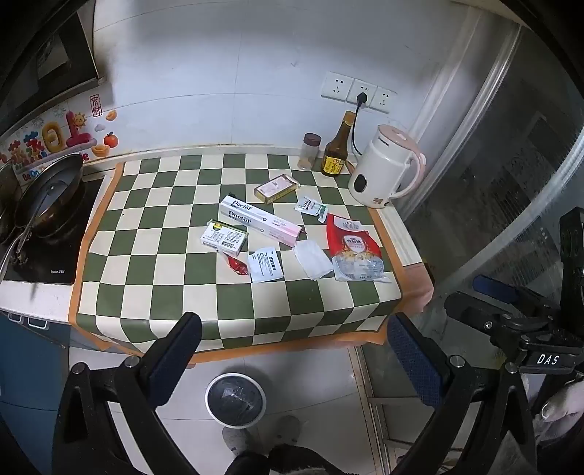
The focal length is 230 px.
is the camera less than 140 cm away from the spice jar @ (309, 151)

yes

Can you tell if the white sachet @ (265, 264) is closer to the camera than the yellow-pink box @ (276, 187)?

yes

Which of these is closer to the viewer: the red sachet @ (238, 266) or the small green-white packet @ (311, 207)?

the red sachet

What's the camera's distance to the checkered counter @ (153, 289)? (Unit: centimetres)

39.9 cm

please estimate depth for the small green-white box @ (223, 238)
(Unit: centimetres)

48.1 cm

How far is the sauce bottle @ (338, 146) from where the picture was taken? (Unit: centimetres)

63.5 cm

